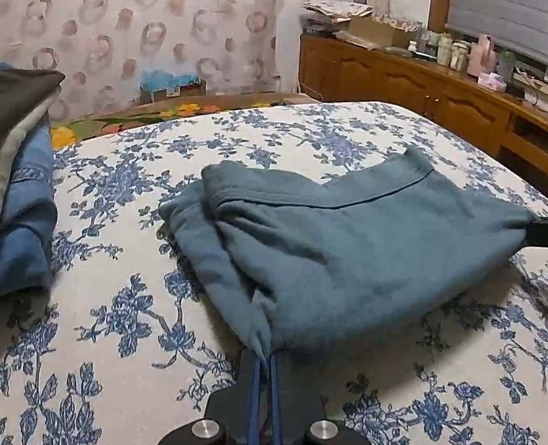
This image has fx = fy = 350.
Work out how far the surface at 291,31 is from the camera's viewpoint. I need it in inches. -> 78.5 inches
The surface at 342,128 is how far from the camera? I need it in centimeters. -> 39.9 centimeters
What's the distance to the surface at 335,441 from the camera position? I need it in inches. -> 2.6 inches
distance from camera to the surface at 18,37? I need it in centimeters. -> 125.1 centimeters
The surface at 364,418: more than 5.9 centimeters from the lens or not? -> yes
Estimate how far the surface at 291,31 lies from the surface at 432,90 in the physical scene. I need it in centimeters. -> 104.1 centimeters
